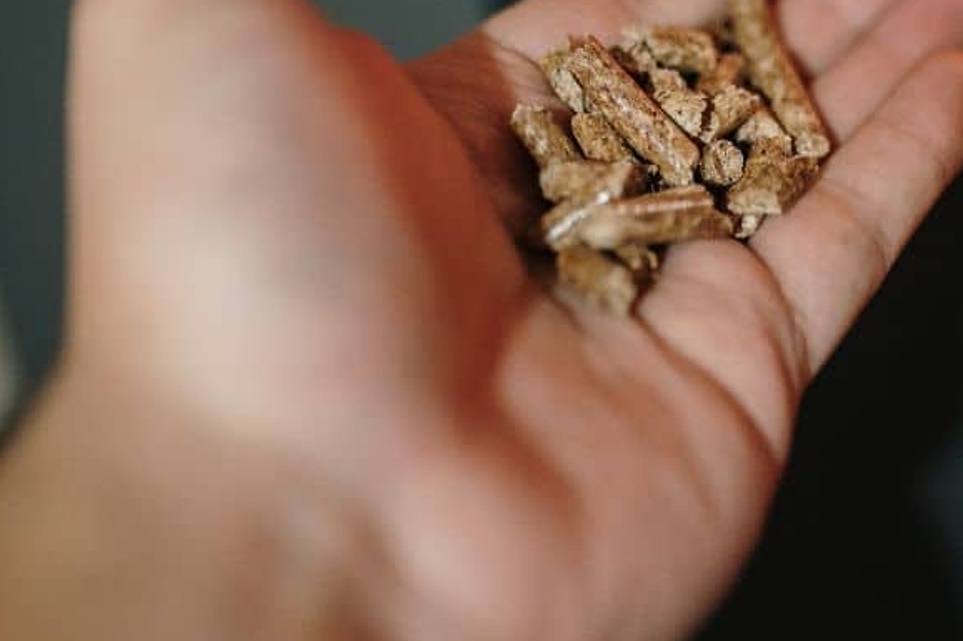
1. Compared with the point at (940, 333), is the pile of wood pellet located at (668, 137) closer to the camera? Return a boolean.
true
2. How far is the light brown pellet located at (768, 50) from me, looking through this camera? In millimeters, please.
297 millimetres
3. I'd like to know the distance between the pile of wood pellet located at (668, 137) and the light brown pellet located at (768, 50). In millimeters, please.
26 millimetres
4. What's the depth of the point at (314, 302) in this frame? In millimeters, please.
216 millimetres
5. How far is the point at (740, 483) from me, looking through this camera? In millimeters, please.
239 millimetres
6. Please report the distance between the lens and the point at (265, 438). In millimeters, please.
216 millimetres
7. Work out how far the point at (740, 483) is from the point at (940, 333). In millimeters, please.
91 millimetres
